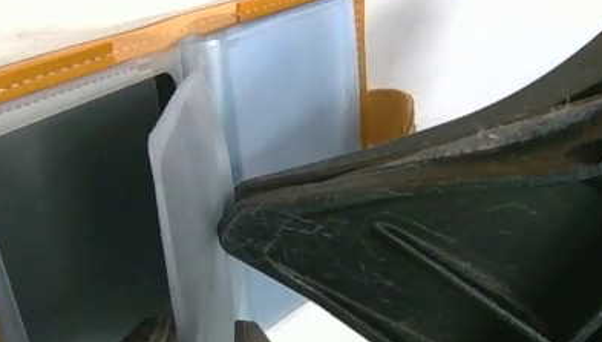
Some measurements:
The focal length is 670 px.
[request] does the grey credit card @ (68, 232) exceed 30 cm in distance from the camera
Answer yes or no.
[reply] No
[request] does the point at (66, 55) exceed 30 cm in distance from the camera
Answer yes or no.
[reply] No
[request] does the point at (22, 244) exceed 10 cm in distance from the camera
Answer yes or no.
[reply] Yes
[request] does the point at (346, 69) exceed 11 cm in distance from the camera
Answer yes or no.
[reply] Yes
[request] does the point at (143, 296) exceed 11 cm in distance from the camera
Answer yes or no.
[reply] Yes
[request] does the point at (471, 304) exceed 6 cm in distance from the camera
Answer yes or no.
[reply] Yes
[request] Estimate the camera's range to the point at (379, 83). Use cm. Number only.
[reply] 25.4
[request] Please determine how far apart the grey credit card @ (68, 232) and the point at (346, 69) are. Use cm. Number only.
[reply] 11.3
